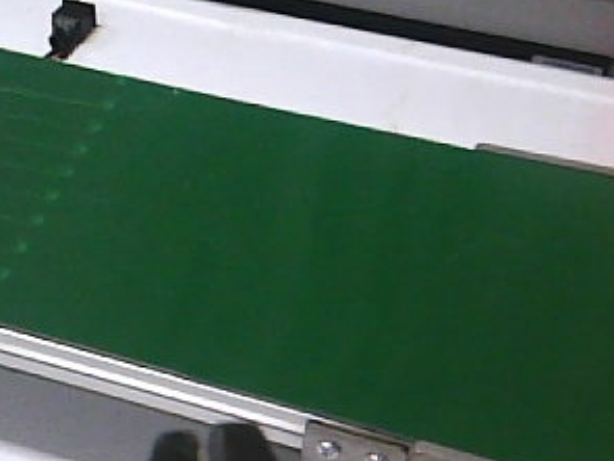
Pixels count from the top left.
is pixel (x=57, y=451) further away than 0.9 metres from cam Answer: no
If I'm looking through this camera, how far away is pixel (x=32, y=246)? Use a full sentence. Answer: Pixel (x=32, y=246) sits 0.368 metres from the camera.
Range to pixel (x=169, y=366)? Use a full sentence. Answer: From the lens, pixel (x=169, y=366) is about 0.336 metres away.
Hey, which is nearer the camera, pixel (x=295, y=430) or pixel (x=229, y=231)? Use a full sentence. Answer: Between pixel (x=295, y=430) and pixel (x=229, y=231), the one more in the foreground is pixel (x=295, y=430).
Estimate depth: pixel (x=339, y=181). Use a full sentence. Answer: Along the camera's viewing axis, pixel (x=339, y=181) is 0.407 metres out.
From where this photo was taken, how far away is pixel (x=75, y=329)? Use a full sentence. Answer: Pixel (x=75, y=329) is at a depth of 0.343 metres.
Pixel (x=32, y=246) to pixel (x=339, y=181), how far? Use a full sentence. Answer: As the crow flies, pixel (x=32, y=246) to pixel (x=339, y=181) is 0.123 metres.
